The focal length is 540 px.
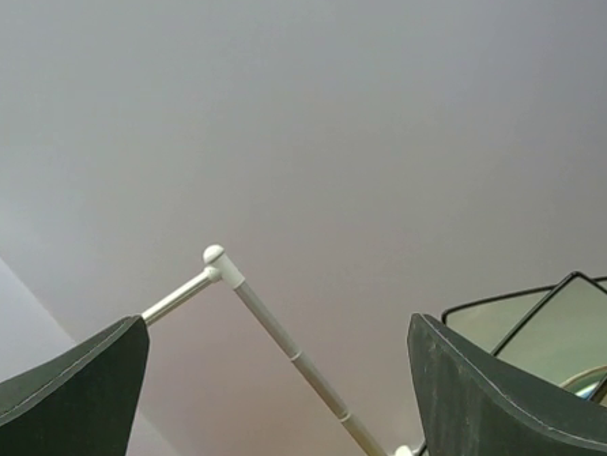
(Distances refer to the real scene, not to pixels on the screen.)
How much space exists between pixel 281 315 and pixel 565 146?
1.788 ft

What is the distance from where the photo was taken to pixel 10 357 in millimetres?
1044

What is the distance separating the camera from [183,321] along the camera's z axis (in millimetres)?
1052

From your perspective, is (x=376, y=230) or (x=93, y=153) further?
(x=93, y=153)

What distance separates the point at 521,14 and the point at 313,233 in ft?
1.43

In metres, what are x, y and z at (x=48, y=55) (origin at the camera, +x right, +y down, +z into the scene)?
(-0.431, -0.292, 0.908)

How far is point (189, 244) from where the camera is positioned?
98.1cm

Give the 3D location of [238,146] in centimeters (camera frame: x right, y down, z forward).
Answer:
(-10.5, -13.2, 87.7)

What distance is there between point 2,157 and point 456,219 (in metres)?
0.85

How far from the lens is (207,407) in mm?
1128

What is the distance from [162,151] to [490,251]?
56.3 cm

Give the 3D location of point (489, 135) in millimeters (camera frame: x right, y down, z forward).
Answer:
(261, -129, 761)

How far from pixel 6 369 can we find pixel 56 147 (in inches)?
17.64

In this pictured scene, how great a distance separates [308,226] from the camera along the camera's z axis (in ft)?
2.95

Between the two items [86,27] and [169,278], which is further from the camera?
[169,278]

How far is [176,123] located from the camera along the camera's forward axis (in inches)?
35.11

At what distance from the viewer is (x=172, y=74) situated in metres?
0.86

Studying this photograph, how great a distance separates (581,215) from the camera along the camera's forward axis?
2.513 ft

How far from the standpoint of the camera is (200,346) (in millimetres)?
1064

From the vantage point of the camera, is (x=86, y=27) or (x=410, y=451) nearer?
(x=86, y=27)

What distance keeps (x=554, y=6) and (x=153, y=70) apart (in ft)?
1.92

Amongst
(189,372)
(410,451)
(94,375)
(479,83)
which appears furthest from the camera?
(189,372)

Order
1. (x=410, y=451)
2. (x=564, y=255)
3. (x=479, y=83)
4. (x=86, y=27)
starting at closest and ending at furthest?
1. (x=479, y=83)
2. (x=564, y=255)
3. (x=86, y=27)
4. (x=410, y=451)
